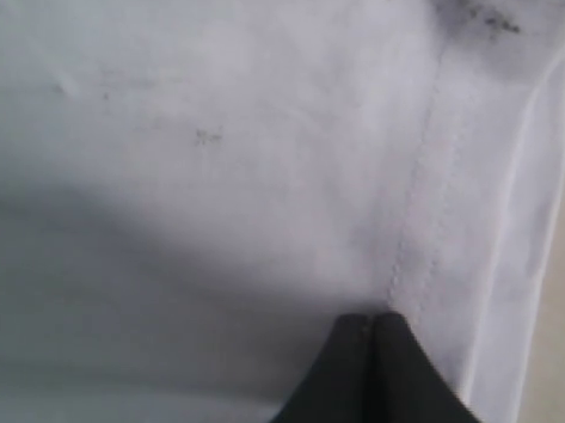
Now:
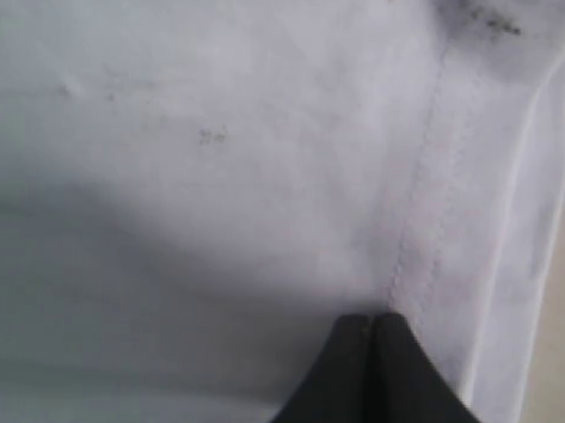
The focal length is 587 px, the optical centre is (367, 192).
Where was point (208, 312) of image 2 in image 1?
[193, 310]
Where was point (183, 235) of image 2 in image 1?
[168, 233]
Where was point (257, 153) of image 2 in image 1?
[242, 151]
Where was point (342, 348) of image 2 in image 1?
on the gripper
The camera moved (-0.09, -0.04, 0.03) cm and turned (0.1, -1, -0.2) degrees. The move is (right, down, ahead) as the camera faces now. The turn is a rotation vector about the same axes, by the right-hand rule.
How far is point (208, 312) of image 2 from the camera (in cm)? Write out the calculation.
Match in image 1: (193, 310)
Lens distortion: small
Corrected for the turn = (193, 310) rotated by (-0.1, 1, 0.2) degrees = (204, 310)
Parallax in x = 204 - 208 = -4 px, too small to triangulate
Depth by eye ≈ 12.3 cm
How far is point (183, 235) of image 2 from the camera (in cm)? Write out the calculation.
Match in image 1: (168, 233)
Lens distortion: small
Corrected for the turn = (168, 233) rotated by (-0.1, 1, 0.2) degrees = (179, 233)
Parallax in x = 179 - 183 = -4 px, too small to triangulate
Depth by eye ≈ 11.9 cm
